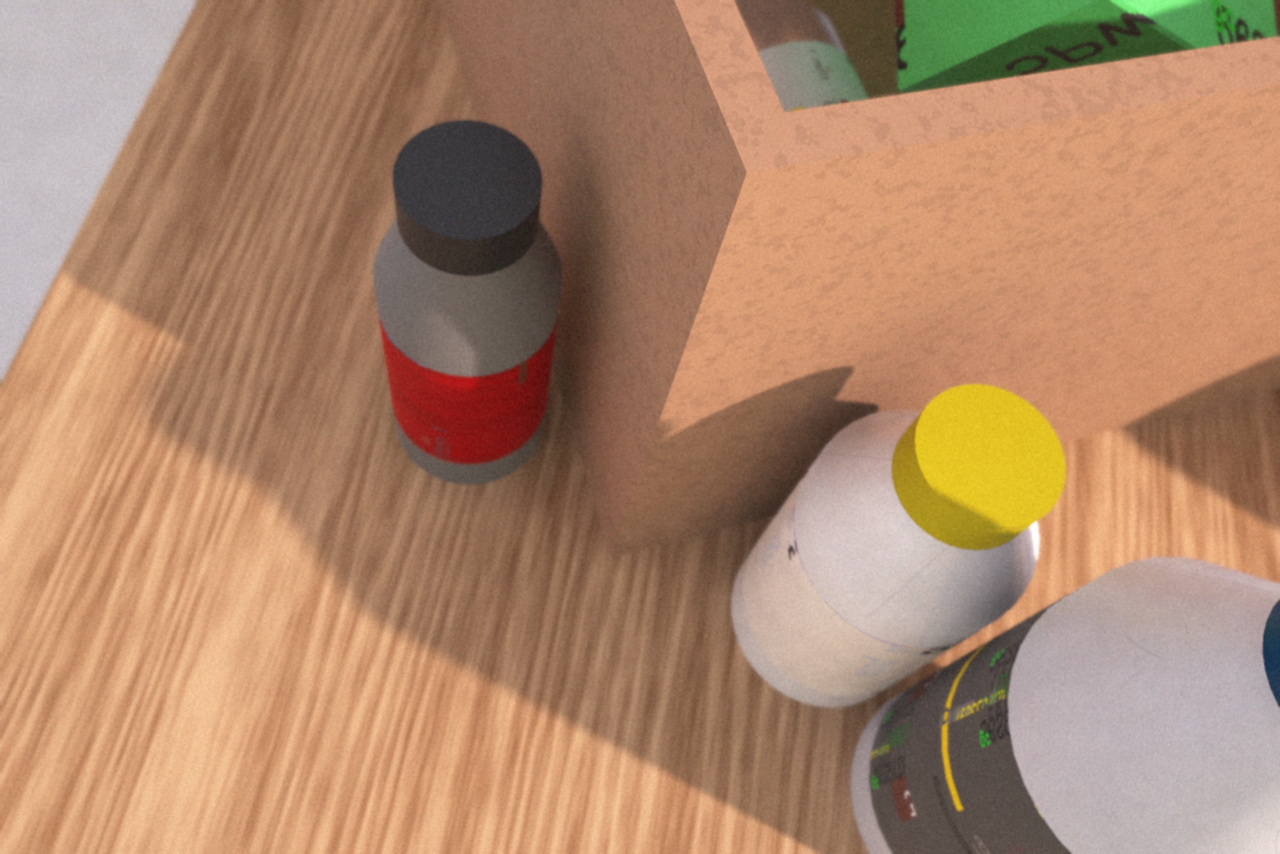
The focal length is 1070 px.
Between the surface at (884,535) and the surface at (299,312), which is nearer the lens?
The surface at (884,535)
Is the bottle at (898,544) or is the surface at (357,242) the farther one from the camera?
The surface at (357,242)
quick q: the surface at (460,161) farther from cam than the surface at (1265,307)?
No
